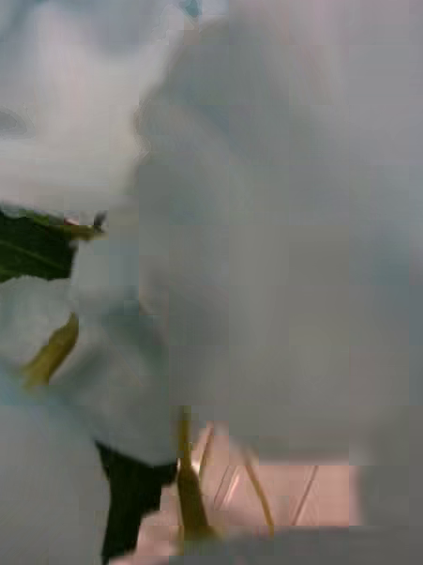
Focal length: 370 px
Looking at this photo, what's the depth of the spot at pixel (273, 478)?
The distance from the camera to the spot at pixel (273, 478) is 0.228 meters.

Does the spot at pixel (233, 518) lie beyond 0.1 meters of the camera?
yes

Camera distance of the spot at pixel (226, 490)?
The camera is separated from the spot at pixel (226, 490) by 0.232 meters.

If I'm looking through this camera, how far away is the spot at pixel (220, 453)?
By my estimate, the spot at pixel (220, 453) is 0.230 meters from the camera.

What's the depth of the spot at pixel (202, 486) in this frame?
The camera is separated from the spot at pixel (202, 486) by 0.233 meters.

